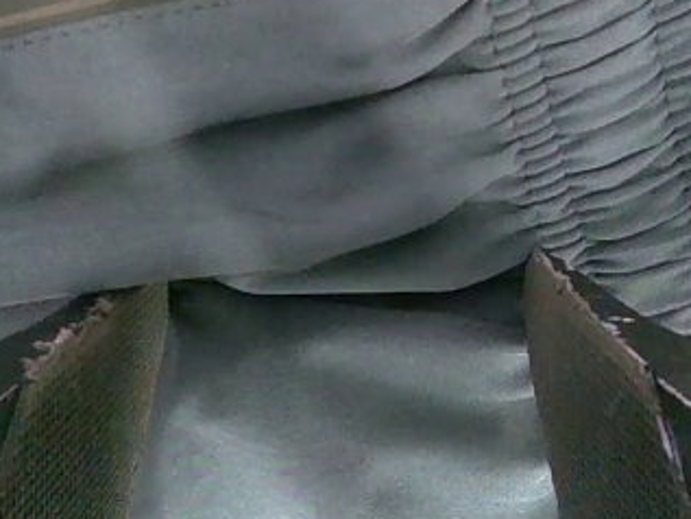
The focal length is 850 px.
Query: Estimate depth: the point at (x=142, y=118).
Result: 5.1 in
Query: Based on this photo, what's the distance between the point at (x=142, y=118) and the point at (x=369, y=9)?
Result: 1.5 in
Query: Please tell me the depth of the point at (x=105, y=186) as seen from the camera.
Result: 5.2 in
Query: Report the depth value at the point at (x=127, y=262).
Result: 5.2 in
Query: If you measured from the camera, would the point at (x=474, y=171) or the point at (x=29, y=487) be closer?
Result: The point at (x=29, y=487)
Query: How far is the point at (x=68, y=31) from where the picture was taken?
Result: 4.9 in
